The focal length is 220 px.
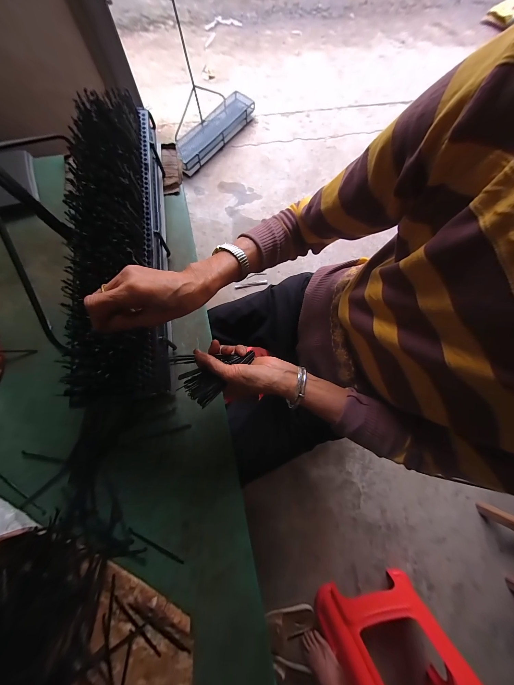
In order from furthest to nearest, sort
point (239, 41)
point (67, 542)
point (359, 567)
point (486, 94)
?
point (239, 41) → point (359, 567) → point (67, 542) → point (486, 94)

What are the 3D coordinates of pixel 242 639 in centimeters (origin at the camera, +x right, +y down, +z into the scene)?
(-2.3, 47.8, 35.8)

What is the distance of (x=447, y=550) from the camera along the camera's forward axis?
95.9 cm

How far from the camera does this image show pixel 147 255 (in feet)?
1.35

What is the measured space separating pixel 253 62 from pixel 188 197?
1438 millimetres

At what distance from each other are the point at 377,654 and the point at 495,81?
76.13 inches

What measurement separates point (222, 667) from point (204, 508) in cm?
23.2

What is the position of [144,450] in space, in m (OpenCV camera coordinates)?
(-0.204, 0.196, 0.403)

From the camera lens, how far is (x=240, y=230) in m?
1.28

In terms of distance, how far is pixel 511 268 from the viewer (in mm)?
148

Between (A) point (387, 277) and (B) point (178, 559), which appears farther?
(B) point (178, 559)

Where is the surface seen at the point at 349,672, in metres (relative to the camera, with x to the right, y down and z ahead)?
(0.277, 0.994, 0.669)

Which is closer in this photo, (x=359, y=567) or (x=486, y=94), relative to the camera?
(x=486, y=94)

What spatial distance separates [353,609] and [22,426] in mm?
1114

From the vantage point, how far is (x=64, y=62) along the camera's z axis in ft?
3.03

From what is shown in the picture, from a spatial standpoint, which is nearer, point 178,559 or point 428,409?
point 428,409

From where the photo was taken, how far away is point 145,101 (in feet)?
5.11

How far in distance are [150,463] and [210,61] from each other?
8.791 ft

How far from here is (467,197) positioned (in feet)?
0.56

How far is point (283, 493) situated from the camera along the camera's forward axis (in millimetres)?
928

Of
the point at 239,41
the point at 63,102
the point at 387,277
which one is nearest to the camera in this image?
the point at 387,277

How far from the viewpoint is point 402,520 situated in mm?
958

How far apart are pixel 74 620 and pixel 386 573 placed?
1093 mm
